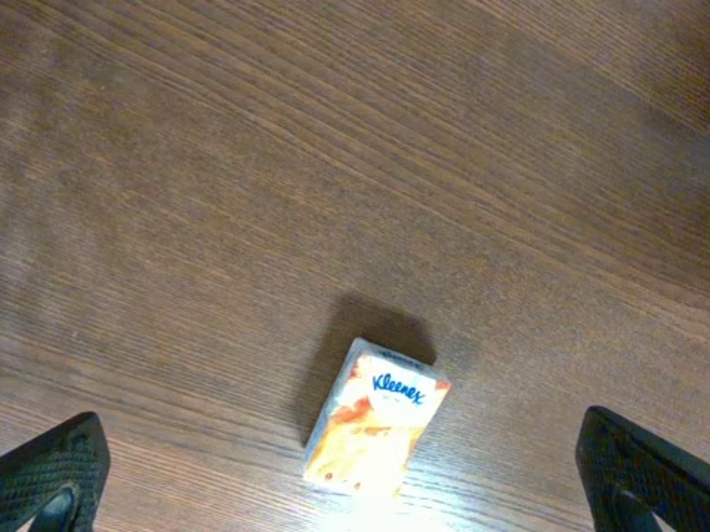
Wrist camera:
The surface at column 559, row 445 appears at a camera distance of 291 millimetres.
Measured point to point, the surface at column 36, row 494 and the surface at column 49, row 452 are 6 millimetres apart.
Judging by eye, the surface at column 36, row 494 is 73 millimetres from the camera.
Relative to the surface at column 49, row 452, the surface at column 52, row 246 is further back by 154 millimetres.
Of the pair the surface at column 15, row 464 and the surface at column 657, row 240, the one farther out is the surface at column 657, row 240.
Relative to the camera, the surface at column 305, row 447 sits at a depth of 266 millimetres.
The surface at column 15, row 464 lies at a distance from the surface at column 559, row 445 of about 293 millimetres.
As the crow flies, the surface at column 657, row 240 to the surface at column 305, row 447 is 235 millimetres.
